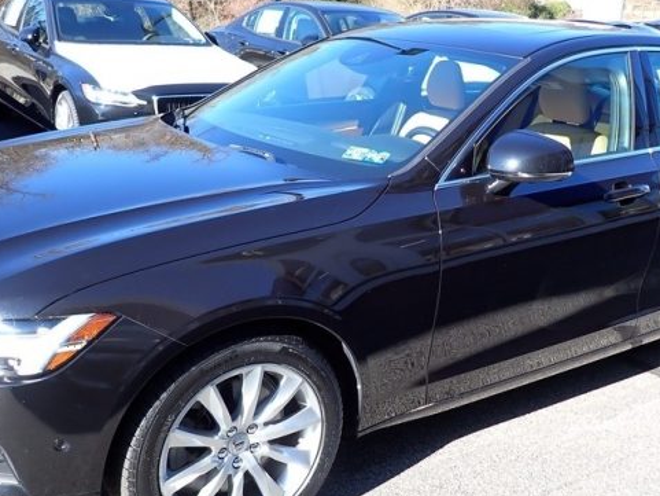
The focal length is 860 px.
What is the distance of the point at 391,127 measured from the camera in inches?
134

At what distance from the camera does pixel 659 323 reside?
392 cm

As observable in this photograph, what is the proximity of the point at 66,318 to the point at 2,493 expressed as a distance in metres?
0.54

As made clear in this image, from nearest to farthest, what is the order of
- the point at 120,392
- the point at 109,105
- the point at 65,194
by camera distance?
1. the point at 120,392
2. the point at 65,194
3. the point at 109,105

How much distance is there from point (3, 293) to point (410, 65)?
6.67 feet

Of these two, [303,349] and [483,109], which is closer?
[303,349]

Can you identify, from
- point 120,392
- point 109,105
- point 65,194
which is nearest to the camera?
point 120,392

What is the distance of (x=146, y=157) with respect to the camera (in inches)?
132

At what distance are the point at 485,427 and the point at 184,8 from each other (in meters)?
25.5

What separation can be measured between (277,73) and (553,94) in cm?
139

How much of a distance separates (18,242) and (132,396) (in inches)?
22.8

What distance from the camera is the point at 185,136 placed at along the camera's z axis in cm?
365

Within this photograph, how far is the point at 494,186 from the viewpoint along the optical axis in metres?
3.11

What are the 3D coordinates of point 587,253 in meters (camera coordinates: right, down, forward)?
(1.03, 0.02, 3.42)

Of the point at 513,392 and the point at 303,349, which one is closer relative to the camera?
the point at 303,349

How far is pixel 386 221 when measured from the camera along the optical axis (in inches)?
113

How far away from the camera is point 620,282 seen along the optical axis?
11.8 ft

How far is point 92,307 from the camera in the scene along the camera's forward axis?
234 centimetres

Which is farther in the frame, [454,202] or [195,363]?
[454,202]

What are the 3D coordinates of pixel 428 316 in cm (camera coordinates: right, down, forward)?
(34, 24, 299)

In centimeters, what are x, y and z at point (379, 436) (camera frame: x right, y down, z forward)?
(20, 77, 351)

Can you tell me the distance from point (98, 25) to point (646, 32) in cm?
607

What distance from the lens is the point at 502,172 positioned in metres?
3.00
